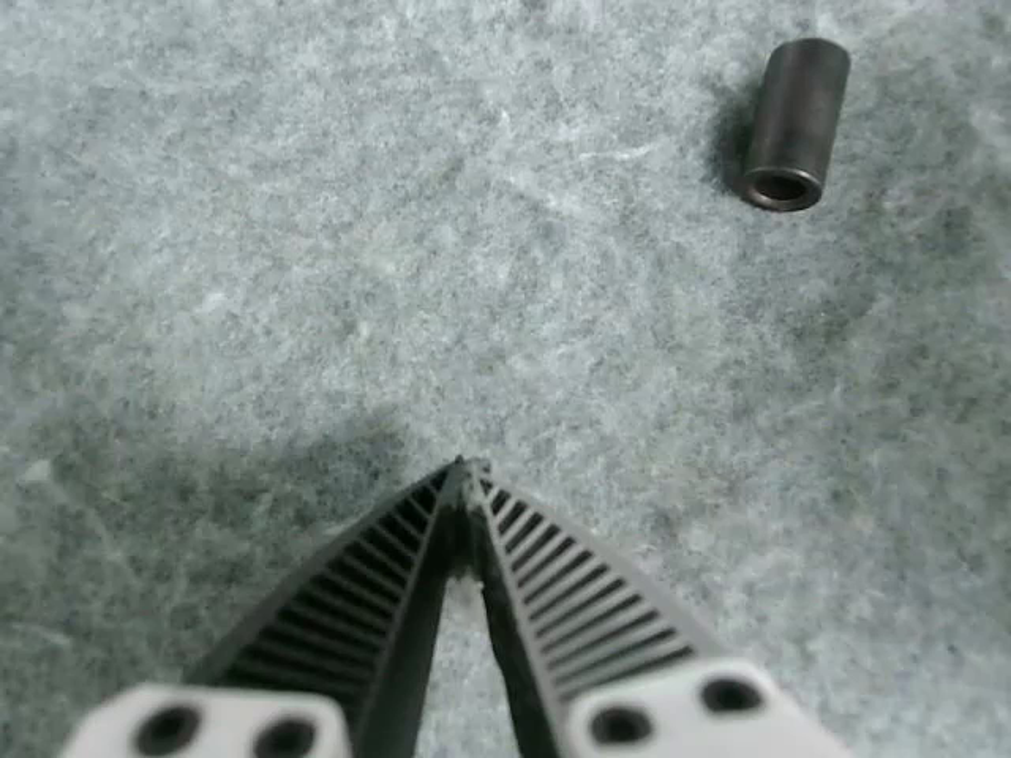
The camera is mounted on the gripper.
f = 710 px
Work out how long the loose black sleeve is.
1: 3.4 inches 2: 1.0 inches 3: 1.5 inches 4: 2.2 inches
3: 1.5 inches

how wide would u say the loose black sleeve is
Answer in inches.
0.7 inches

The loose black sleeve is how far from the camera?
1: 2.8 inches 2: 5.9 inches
2: 5.9 inches

